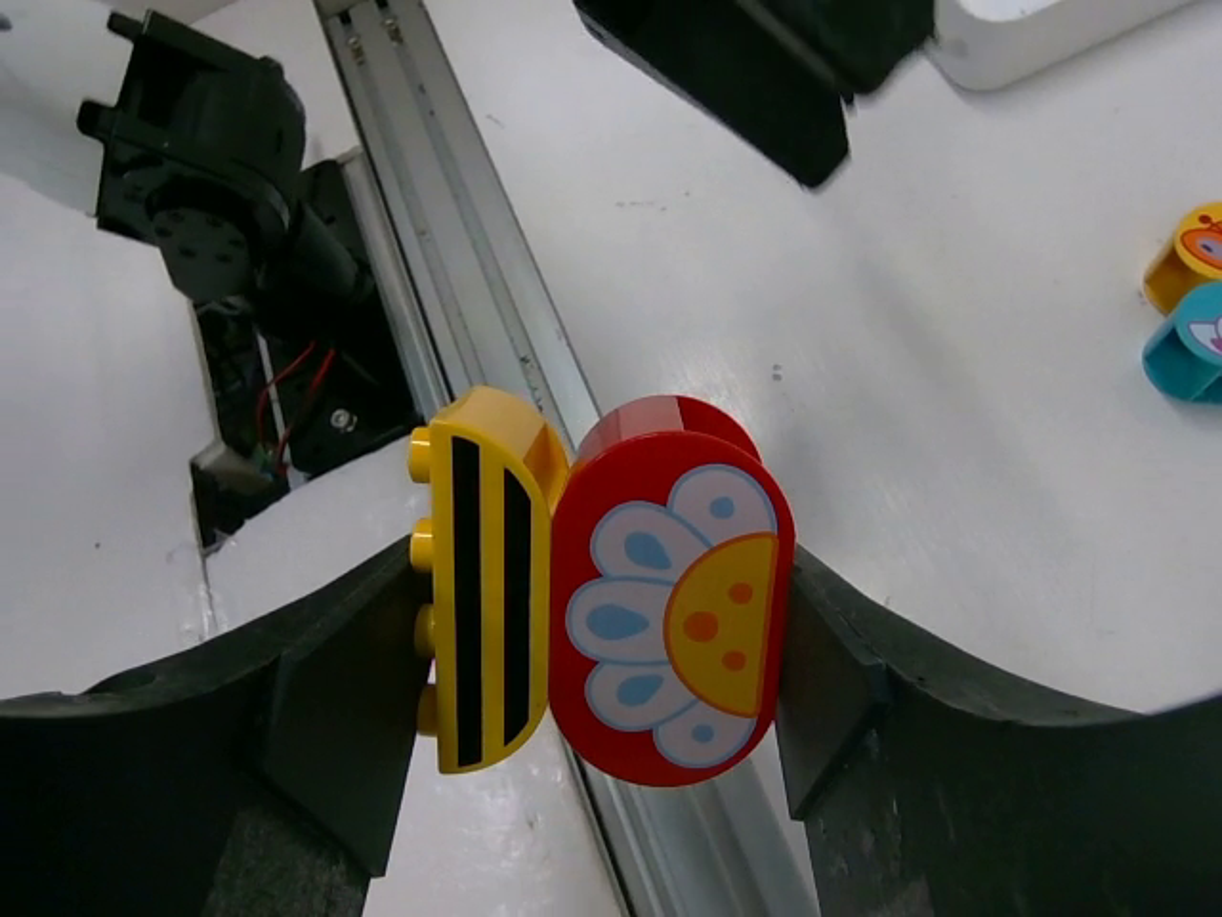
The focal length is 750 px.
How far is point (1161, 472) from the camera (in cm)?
29.7
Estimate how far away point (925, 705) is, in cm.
6.7
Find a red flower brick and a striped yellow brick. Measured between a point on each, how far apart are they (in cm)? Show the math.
Red flower brick: at (669, 593), depth: about 11.8 cm
Striped yellow brick: at (487, 602), depth: about 11.8 cm
Offset in the image plane: about 2.9 cm
Depth offset = 11.8 - 11.8 = 0.0 cm
Straight-line distance = sqrt(offset in the image plane^2 + depth offset^2) = sqrt(2.9^2 + 0.0^2) = 2.9 cm
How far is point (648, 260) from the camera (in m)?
0.39
